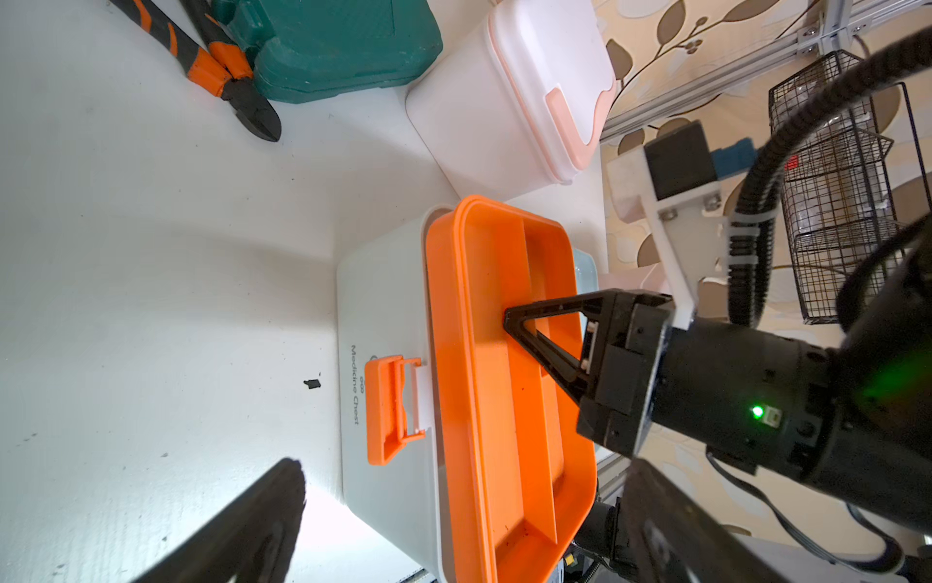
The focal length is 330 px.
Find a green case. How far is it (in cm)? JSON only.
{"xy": [322, 49], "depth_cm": 23.6}
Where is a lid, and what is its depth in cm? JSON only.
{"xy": [548, 47], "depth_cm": 27.7}
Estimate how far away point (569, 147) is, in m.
0.303
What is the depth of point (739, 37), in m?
0.616
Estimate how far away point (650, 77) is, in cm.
70.1
